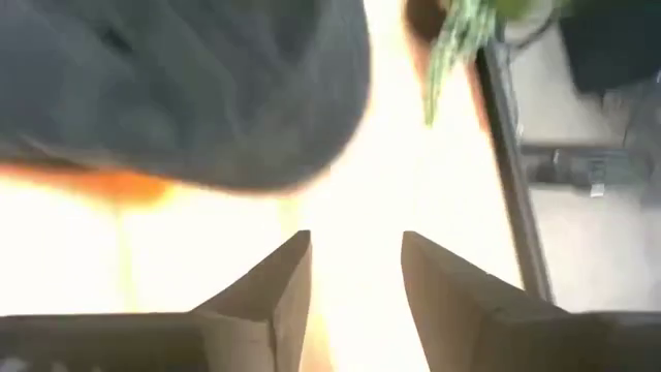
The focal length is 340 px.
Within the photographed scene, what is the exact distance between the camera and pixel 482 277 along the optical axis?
7.4 centimetres

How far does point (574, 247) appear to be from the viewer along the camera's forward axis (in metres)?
1.831

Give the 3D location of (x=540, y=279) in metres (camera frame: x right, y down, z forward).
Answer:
(0.244, 0.105, 0.383)

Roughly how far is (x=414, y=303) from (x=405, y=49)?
33.8 cm

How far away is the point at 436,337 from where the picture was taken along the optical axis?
8.0 cm

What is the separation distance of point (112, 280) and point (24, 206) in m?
0.073

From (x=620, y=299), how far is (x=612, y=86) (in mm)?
1261

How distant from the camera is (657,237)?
2168 mm

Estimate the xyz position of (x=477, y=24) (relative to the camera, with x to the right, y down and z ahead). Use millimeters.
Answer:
(143, -157, 320)

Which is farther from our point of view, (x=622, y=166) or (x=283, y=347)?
(x=622, y=166)

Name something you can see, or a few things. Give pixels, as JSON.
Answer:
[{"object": "hat", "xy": [177, 84]}]

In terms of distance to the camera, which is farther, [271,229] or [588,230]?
[588,230]

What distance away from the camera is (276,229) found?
0.282m

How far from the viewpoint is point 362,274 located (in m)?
0.308

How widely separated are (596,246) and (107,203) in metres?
2.402

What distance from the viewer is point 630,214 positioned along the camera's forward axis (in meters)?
2.089

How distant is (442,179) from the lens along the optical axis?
1.191 feet

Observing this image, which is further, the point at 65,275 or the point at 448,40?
the point at 448,40
